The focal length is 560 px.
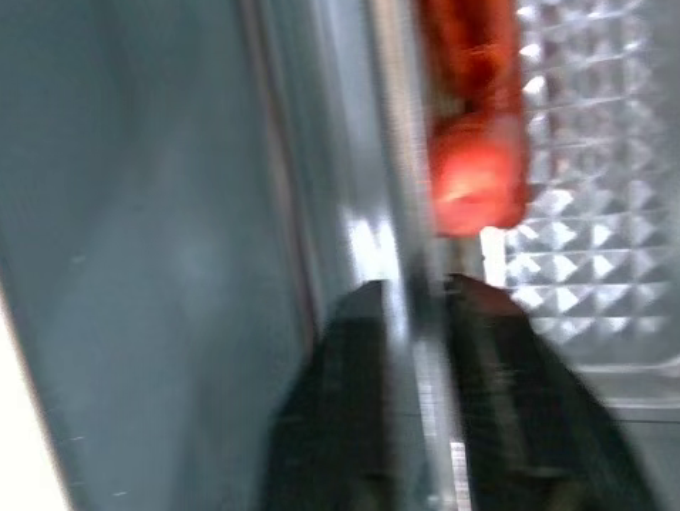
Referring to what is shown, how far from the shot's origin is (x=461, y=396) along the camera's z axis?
0.075 meters

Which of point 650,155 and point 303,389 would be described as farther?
point 650,155

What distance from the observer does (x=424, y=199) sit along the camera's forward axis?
7.7 cm

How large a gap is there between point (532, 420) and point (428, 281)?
25 mm

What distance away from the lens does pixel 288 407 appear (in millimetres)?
67

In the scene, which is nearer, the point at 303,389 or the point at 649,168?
the point at 303,389

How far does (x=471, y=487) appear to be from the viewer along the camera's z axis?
6.8 centimetres

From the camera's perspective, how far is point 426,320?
0.090 metres

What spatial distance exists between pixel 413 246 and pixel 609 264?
18.2 cm

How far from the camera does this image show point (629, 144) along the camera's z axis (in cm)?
21.6

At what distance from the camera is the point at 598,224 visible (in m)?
0.229

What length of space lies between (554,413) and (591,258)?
0.611 ft

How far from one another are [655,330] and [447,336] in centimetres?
19.4

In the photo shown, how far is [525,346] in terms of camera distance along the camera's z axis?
7.3 cm

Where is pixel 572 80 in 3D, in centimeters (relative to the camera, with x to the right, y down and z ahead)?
(9.9, -7.5, 23.5)

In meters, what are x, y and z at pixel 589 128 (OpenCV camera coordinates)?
(0.103, -0.052, 0.228)

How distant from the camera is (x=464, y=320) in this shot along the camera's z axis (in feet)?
0.261

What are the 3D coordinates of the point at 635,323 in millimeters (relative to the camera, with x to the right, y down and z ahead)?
(126, 29, 236)

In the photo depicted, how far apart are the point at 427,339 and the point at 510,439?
3.0 cm

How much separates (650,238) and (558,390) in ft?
0.596
